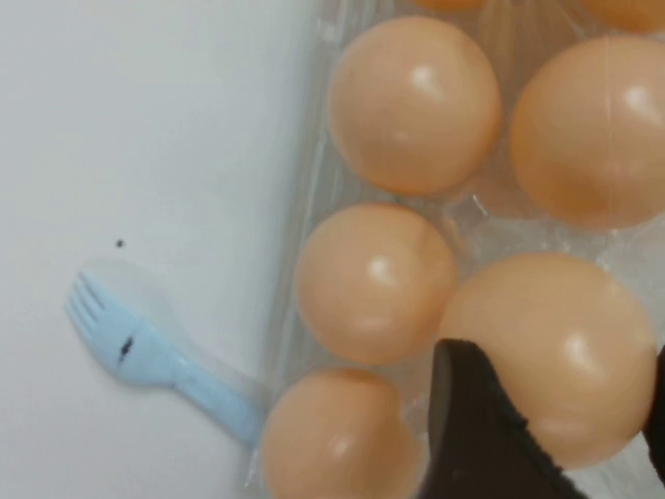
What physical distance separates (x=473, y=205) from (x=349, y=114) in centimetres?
4.4

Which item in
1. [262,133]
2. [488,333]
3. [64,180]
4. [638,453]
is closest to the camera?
[488,333]

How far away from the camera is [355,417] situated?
0.165 metres

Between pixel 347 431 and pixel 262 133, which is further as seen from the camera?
pixel 262 133

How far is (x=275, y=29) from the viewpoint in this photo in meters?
0.219

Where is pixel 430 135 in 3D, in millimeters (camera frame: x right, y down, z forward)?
(23, -29, 151)

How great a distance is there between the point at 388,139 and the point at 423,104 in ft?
0.039

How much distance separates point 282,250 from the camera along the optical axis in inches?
8.78

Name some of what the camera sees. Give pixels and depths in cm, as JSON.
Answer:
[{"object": "egg", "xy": [555, 359], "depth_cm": 11.4}]

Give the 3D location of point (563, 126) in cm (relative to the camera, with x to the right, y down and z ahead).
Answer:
(4.9, -2.8, 13.7)

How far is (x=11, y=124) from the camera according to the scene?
26.3 cm

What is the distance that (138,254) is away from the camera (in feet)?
0.804

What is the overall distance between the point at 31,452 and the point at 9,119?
14.1cm

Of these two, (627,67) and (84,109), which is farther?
(84,109)

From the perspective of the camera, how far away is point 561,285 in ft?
0.400

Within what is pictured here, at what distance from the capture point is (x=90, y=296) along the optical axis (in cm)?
25.0

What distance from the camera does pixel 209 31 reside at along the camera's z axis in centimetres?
22.8
